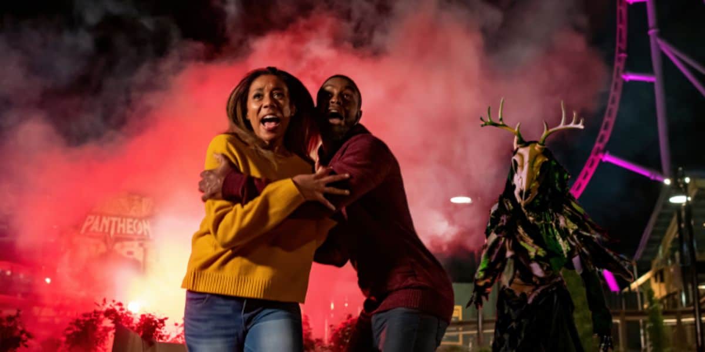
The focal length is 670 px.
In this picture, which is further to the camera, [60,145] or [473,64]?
[473,64]

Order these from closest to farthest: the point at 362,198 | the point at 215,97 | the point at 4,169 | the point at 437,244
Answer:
the point at 362,198
the point at 4,169
the point at 215,97
the point at 437,244

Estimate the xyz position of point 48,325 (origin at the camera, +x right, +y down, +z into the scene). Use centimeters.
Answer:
(-329, 162, 729)

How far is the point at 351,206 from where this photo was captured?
2096 mm

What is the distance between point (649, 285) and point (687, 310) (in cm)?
761

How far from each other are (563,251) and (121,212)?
7.35 m

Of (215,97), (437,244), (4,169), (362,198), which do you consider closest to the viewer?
(362,198)

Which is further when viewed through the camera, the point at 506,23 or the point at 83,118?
the point at 506,23

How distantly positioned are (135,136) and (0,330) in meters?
3.21

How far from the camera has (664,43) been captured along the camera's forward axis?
1385 cm

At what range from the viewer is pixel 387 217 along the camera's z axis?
2.11 metres

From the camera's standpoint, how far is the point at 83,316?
6.52 metres

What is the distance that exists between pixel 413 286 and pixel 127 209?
740 cm

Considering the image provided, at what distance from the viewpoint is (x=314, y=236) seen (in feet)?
6.32

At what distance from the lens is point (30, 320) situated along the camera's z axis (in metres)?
7.19

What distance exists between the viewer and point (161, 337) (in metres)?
6.04

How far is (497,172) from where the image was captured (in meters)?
10.2

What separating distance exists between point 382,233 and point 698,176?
15.0 meters

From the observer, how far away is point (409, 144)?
955 centimetres

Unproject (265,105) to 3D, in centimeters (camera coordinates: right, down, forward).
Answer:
(-26, -21, 203)

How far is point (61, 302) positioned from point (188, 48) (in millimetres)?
3404

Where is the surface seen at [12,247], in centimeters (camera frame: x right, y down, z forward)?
(-379, 80, 752)

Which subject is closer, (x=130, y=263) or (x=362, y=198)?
(x=362, y=198)
